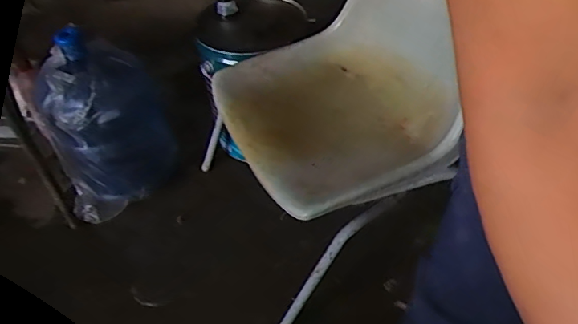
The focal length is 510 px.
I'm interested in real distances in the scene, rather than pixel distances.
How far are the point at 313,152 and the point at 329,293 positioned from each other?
0.355m

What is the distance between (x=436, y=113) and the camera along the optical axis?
1.034 m

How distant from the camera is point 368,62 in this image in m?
1.139

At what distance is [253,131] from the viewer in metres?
1.029

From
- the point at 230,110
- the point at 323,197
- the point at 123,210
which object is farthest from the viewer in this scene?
the point at 123,210

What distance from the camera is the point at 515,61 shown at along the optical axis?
23.0cm

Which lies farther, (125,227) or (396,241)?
(125,227)

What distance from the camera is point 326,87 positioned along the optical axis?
3.711 ft

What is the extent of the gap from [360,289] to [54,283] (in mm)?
701

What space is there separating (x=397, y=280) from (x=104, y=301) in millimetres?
669

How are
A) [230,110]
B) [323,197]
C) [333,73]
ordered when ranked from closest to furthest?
[323,197]
[230,110]
[333,73]

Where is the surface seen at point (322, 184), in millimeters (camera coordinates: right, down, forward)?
(62, 43, 955)

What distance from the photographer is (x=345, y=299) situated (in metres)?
1.197

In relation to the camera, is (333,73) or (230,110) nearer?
(230,110)

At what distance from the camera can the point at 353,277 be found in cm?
119.1

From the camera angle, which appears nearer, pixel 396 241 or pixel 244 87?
pixel 244 87

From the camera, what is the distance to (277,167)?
0.981 m

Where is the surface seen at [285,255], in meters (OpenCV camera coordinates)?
(-0.009, 0.224, 1.220)

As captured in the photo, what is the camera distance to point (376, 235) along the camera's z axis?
1174 mm

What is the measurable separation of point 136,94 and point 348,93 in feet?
1.819

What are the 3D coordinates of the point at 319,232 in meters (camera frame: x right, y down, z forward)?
(0.073, 0.172, 1.234)

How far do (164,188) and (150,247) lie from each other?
16.0 centimetres

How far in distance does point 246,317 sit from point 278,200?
0.414 meters
